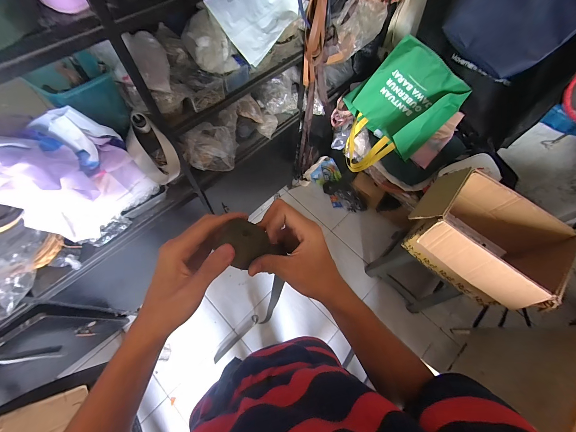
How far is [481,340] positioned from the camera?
115.4cm

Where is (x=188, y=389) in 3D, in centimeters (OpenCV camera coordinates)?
(-47.5, 82.6, 117.4)

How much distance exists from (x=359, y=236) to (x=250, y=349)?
88.7cm

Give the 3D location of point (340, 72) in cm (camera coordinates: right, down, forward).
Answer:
(23.2, -63.4, 108.4)

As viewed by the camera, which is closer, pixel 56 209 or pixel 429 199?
pixel 56 209

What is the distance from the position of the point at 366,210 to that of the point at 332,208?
0.22 m

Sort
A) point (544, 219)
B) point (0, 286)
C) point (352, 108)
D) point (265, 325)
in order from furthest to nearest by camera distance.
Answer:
point (265, 325), point (352, 108), point (544, 219), point (0, 286)

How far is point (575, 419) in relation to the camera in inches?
24.96

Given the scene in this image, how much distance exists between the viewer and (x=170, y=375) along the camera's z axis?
1.20 metres

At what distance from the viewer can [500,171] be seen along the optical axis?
1.11 m

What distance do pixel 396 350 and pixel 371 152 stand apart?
39.81 inches

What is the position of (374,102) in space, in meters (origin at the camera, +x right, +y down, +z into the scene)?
(0.383, -0.505, 1.091)

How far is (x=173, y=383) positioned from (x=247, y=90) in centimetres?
133.7

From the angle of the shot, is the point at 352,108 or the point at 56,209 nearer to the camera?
the point at 56,209

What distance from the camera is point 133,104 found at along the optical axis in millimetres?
631

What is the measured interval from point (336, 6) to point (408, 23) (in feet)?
1.53

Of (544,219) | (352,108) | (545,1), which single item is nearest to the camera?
(545,1)

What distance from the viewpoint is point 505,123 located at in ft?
3.00

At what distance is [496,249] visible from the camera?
39.91 inches

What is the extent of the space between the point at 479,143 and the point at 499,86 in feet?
0.79

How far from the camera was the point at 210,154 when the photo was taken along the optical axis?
2.793ft

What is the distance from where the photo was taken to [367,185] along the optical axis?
149.2 centimetres
